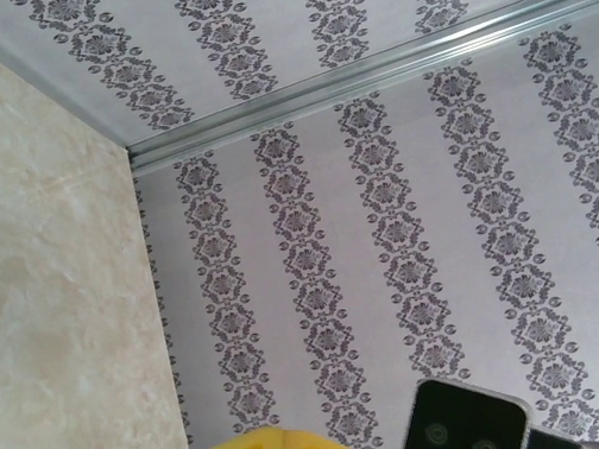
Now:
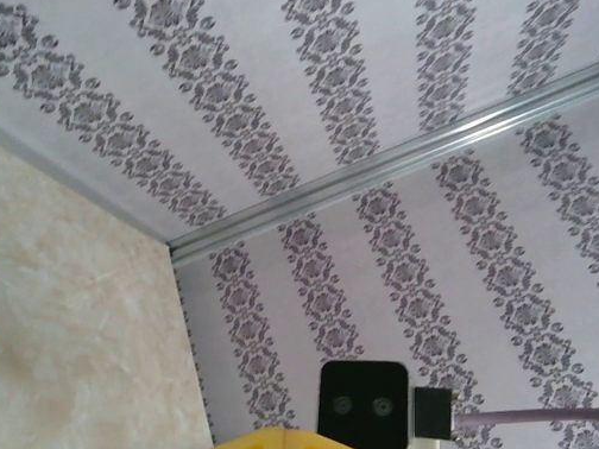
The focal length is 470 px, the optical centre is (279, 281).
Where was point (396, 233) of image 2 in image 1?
[379, 149]
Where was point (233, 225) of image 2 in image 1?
[201, 131]
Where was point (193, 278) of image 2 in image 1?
[155, 189]
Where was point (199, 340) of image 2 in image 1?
[159, 256]
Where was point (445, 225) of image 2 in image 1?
[432, 142]
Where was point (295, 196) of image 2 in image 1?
[271, 102]
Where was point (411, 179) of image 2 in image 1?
[401, 90]
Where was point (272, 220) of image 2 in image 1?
[245, 128]
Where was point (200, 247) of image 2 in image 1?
[164, 154]
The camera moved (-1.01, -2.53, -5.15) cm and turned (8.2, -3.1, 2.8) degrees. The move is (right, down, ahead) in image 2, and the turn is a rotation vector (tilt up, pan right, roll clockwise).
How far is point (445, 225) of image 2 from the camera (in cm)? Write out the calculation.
In image 1: (432, 142)
Lens distortion: small
With the camera's turn undone = (432, 142) rotated by (-8.2, 3.1, -2.8) degrees = (450, 203)
Disparity in y = 203 − 225 = -22 px
Pixels from centre = 203 − 281 = -78 px
Depth = (focal length × move down − pixels from centre × move ahead) ÷ disparity = (470 × (-2.53) − (-78) × (-5.15)) ÷ (-22) = (-1189.1 − 401.7) ÷ (-22) = -1590.8 ÷ (-22) = 72.3 cm
